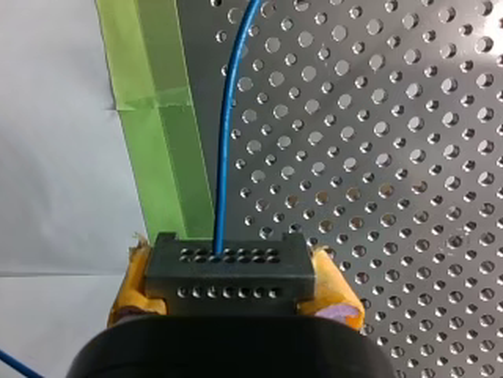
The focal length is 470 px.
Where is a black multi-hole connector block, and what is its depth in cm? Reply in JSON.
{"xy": [253, 279], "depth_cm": 11.1}
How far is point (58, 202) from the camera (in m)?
0.34
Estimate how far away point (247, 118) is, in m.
0.31
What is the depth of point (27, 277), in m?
0.37
